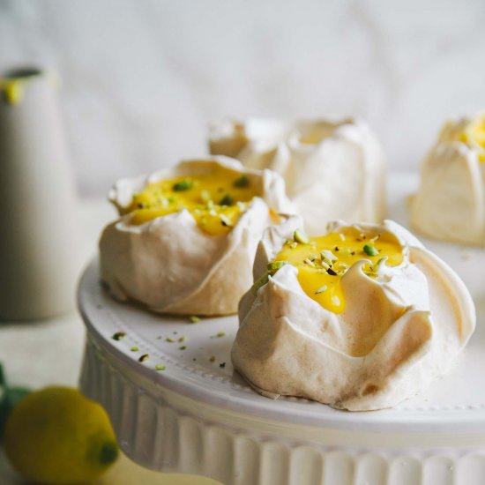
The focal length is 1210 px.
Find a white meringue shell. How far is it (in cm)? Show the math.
Location: (358, 337)
Edges: (235, 342), (474, 316)
Size in the image = √((474 - 235)² + (342 - 316)²) = 240 px
True size ≈ 8.6 cm
Distance = focal length · true size / size in the image = 1210 · 8.6 / 240 = 43.4 cm
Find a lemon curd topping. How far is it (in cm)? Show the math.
Location: (197, 197)
Edges: (126, 208), (257, 194)
Size in the image = √((257 - 126)² + (208 - 194)²) = 132 px
True size ≈ 5.9 cm
Distance = focal length · true size / size in the image = 1210 · 5.9 / 132 = 54.1 cm
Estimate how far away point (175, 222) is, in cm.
50.6
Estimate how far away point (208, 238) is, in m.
0.507
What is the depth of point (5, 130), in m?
0.720
